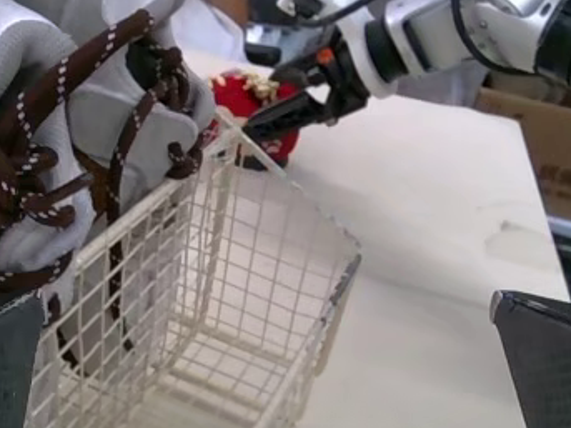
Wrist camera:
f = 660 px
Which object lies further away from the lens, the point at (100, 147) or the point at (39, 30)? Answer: the point at (100, 147)
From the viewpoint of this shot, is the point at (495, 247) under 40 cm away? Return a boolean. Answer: false
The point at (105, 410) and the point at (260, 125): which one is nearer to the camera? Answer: the point at (105, 410)
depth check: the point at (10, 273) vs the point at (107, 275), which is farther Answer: the point at (107, 275)
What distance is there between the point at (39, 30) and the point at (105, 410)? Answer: 20.4 cm
